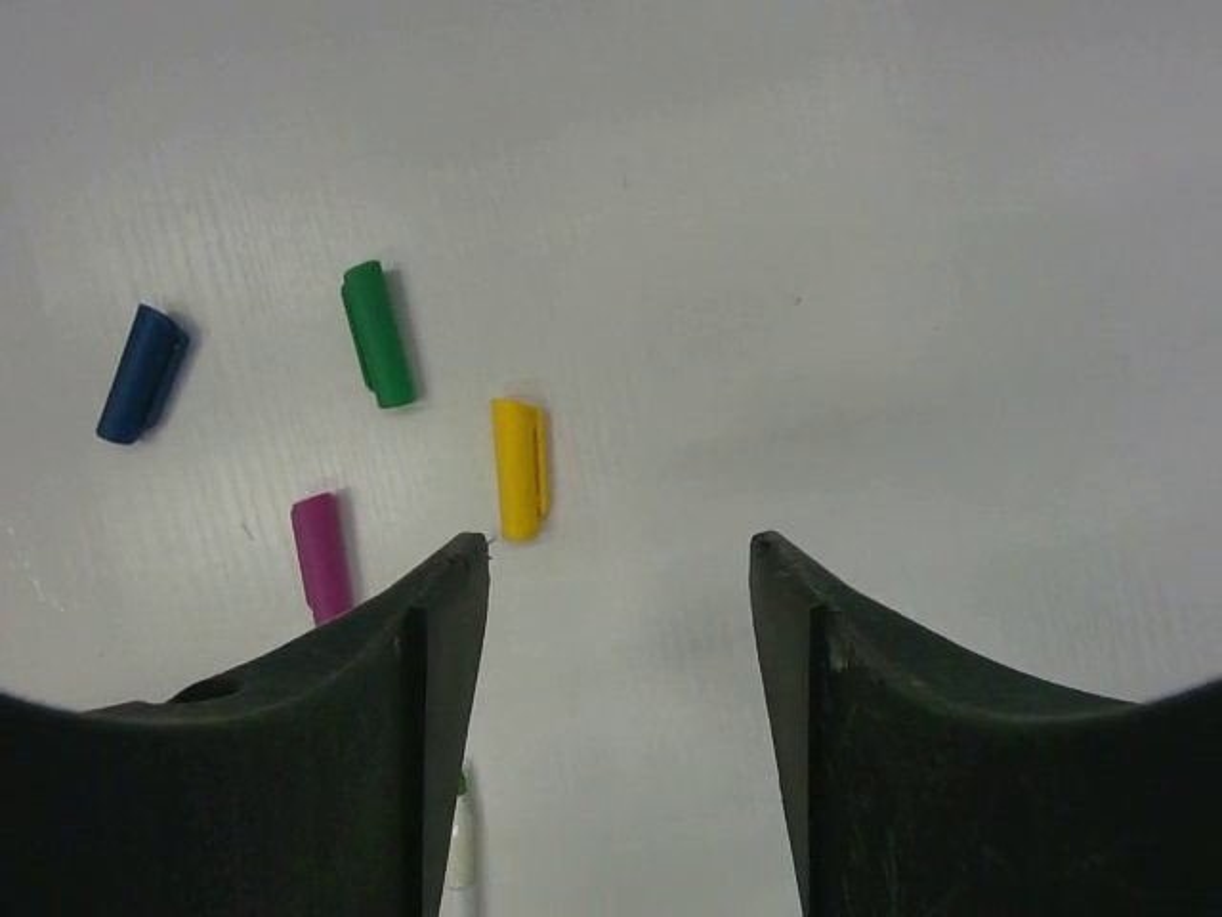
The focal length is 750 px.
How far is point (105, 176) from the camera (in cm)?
22.5
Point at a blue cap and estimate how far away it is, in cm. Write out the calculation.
Position in the image: (159, 342)
Opposite edges: (123, 443), (167, 315)
Span in pixels = √((167 − 123)² + (443 − 315)²) = 135 px
Real span ≈ 4.1 cm
Distance = focal length × real span ÷ span in pixels = 750 × 4.1 ÷ 135 = 22.8 cm
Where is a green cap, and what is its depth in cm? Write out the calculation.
Position in the image: (367, 297)
Opposite edges: (357, 266), (395, 405)
Span in pixels = √((395 − 357)² + (405 − 266)²) = 144 px
Real span ≈ 4.1 cm
Distance = focal length × real span ÷ span in pixels = 750 × 4.1 ÷ 144 = 21.4 cm
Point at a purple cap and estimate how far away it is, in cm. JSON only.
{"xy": [316, 516], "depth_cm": 22.1}
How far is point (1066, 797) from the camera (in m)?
0.049
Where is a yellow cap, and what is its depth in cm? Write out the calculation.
Position in the image: (520, 425)
Opposite edges: (518, 402), (526, 540)
Span in pixels = √((526 − 518)² + (540 − 402)²) = 138 px
Real span ≈ 4.0 cm
Distance = focal length × real span ÷ span in pixels = 750 × 4.0 ÷ 138 = 21.7 cm
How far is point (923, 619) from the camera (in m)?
0.223
